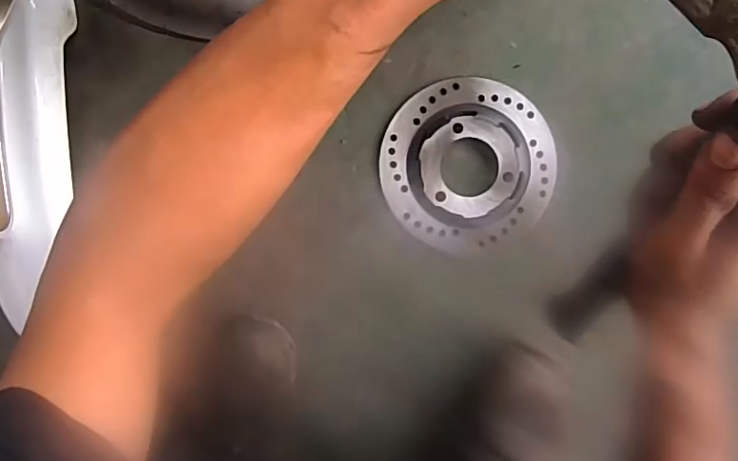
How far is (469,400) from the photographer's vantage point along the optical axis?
60.1 cm

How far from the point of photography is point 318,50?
0.221 metres

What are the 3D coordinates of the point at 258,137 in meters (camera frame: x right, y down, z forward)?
(-0.046, -0.037, 0.236)

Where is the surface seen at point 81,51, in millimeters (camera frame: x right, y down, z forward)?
(-342, -198, 606)

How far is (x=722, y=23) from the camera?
167 millimetres

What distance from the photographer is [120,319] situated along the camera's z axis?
0.778 feet

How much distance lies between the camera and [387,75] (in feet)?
1.863

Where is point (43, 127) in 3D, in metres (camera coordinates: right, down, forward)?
(-0.367, -0.101, 0.578)

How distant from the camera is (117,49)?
0.609 metres

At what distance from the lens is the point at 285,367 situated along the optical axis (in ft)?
1.940

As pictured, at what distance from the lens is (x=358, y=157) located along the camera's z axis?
0.583 metres

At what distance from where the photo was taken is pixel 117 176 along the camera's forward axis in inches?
9.21
